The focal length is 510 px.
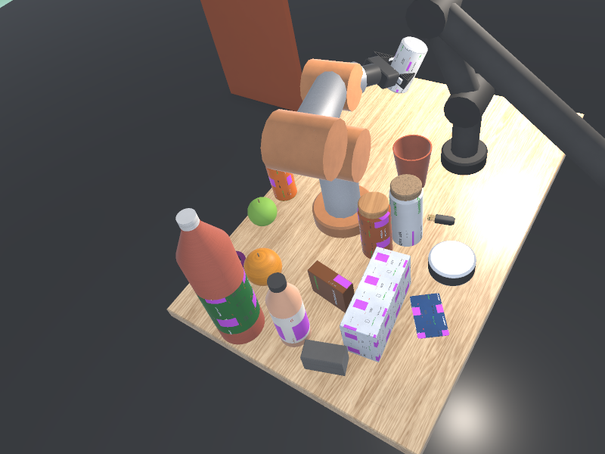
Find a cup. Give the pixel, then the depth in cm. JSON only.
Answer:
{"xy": [413, 151], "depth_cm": 108.6}

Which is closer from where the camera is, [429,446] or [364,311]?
[364,311]

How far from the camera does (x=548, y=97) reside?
2.720 ft

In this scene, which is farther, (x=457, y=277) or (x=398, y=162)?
(x=398, y=162)

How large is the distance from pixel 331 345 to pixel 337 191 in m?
0.296

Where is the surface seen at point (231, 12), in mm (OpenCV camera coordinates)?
(-355, -1076, 2556)

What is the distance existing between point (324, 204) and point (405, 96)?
0.450 metres

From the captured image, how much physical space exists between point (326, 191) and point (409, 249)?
0.199 meters

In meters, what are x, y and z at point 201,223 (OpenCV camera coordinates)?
(-0.147, -0.005, 0.742)

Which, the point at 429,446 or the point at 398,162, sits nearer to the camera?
the point at 398,162

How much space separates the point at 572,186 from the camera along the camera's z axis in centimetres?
218.4

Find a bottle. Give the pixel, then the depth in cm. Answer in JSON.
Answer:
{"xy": [287, 311], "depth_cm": 81.9}

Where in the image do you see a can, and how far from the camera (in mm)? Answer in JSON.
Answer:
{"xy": [408, 60], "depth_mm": 1205}

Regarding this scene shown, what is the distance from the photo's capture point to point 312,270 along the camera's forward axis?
36.35 inches

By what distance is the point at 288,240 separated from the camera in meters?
1.068

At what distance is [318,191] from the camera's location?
1.145 m

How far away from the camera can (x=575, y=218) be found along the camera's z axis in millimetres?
2078

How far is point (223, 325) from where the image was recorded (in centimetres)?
88.1

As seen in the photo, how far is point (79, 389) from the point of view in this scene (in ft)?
6.438

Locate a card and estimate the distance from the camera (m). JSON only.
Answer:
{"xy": [429, 315], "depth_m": 0.904}

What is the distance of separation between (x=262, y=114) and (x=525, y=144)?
194.1cm
